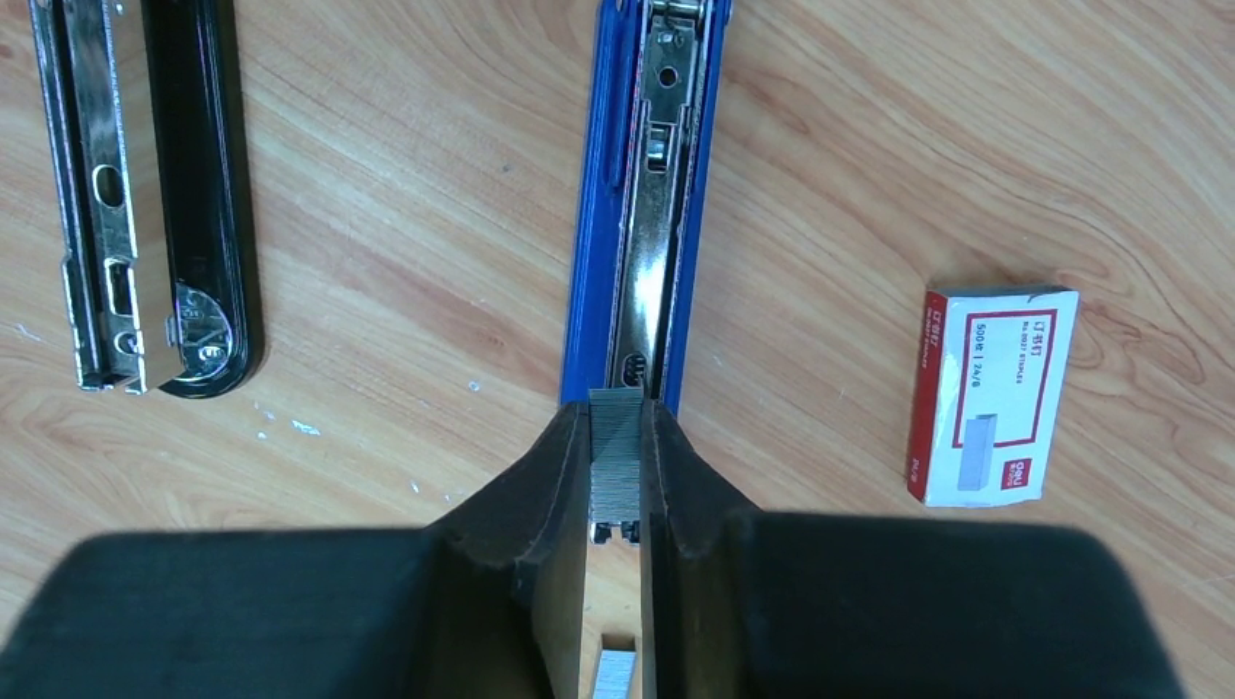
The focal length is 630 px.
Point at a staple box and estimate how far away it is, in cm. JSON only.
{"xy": [996, 331], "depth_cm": 18.1}
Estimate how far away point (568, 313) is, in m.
0.18
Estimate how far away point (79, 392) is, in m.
0.18
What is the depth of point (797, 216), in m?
0.18
